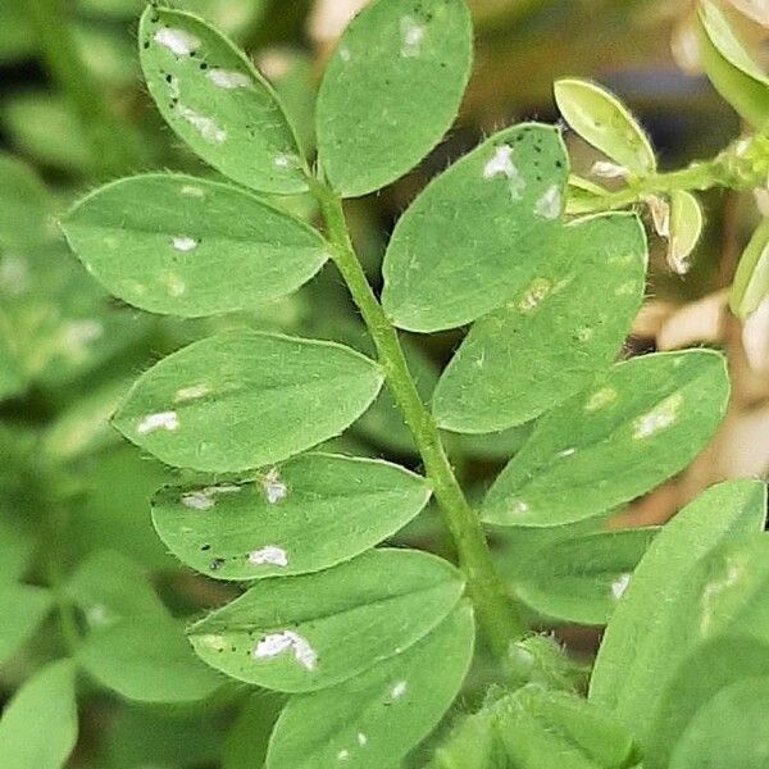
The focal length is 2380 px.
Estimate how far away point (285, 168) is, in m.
0.090
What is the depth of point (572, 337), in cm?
9.0
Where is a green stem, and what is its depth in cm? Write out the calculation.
Position in the image: (427, 442)
Edges: (319, 185), (508, 661)
Size in the image = √((508 - 319)² + (661 - 185)²) = 512 px
Physical size ≈ 2.0 cm
Depth = focal length × physical size / size in the image = 2380 × 2.0 / 512 = 9.3 cm
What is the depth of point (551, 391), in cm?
9.0
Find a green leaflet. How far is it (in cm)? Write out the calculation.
Position in the image: (289, 515)
Edges: (160, 536), (429, 492)
Size in the image = √((429 - 160)² + (536 - 492)²) = 273 px
Physical size ≈ 1.0 cm
Depth = focal length × physical size / size in the image = 2380 × 1.0 / 273 = 8.7 cm
